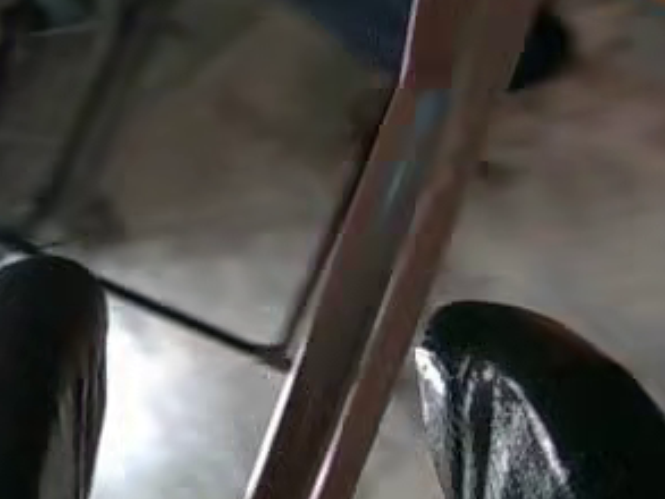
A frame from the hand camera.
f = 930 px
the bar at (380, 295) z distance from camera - 0.10 m.
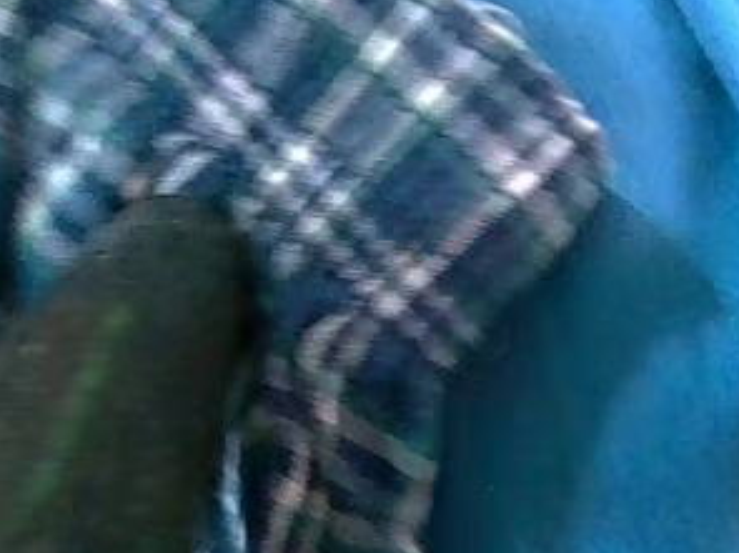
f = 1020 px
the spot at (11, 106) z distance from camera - 0.10 m.
